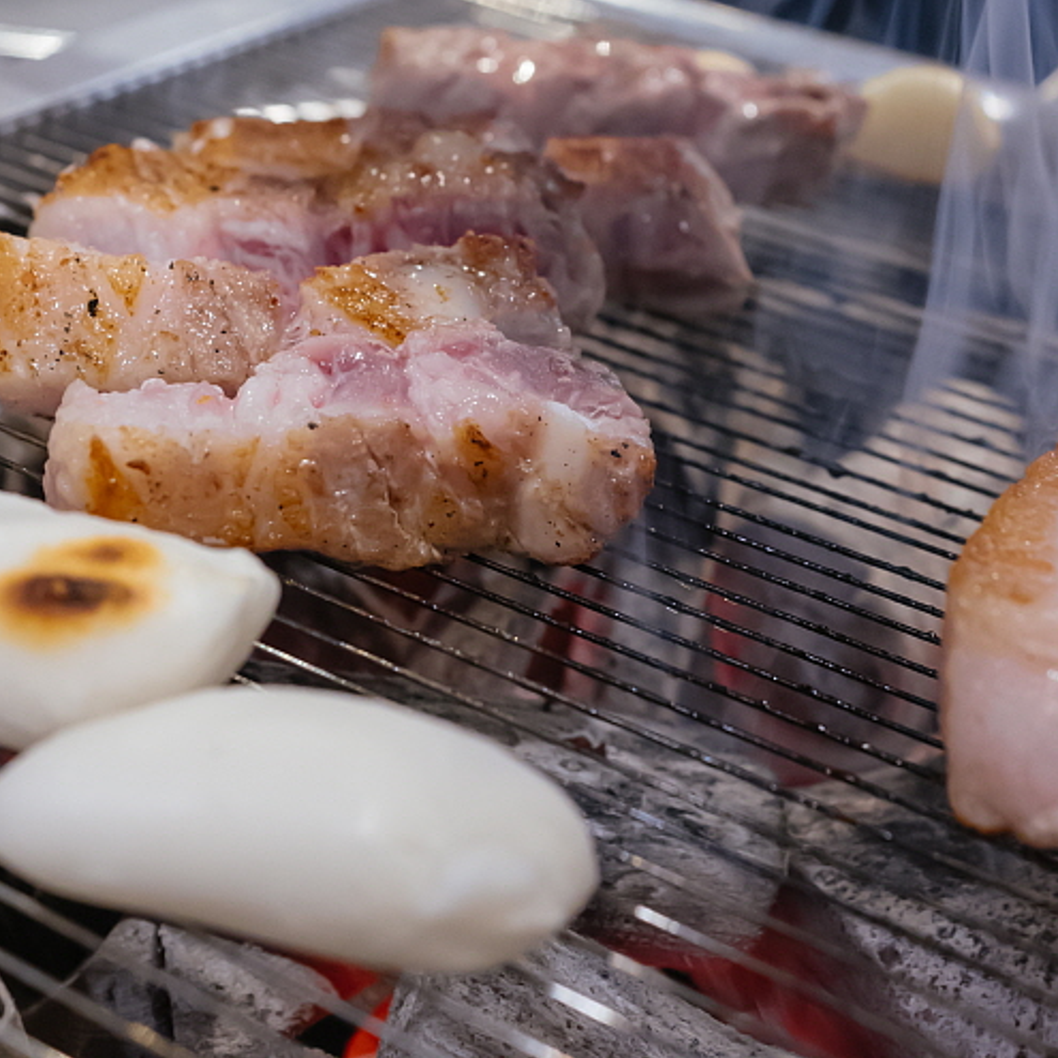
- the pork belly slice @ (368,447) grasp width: 2.3 cm
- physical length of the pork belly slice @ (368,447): 6.0 cm
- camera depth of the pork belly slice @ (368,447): 23.7 cm
